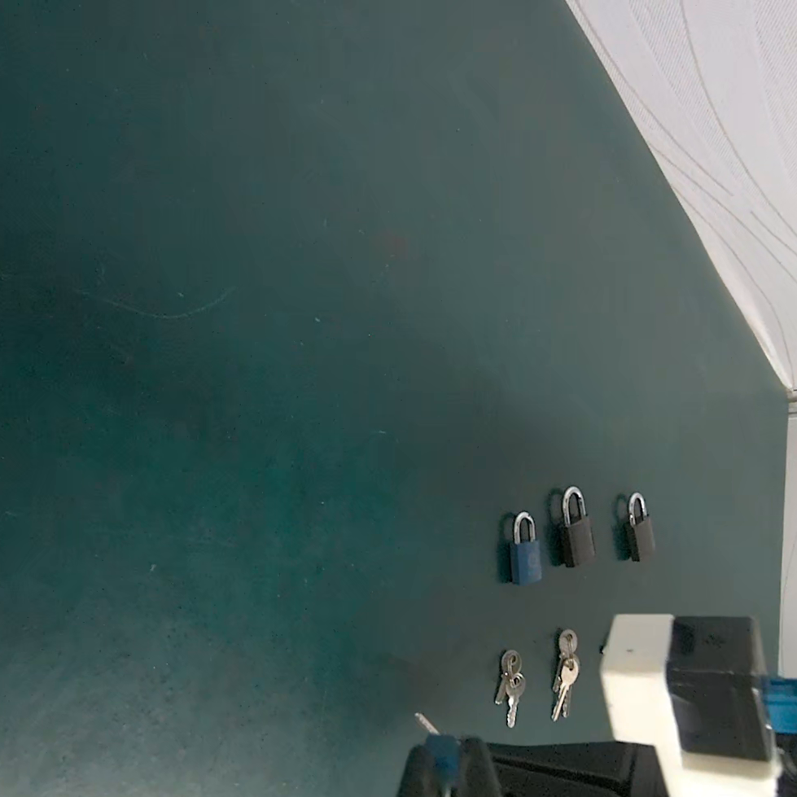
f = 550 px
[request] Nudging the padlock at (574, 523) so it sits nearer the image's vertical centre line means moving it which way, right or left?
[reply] left
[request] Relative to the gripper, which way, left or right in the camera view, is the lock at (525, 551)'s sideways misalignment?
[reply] right
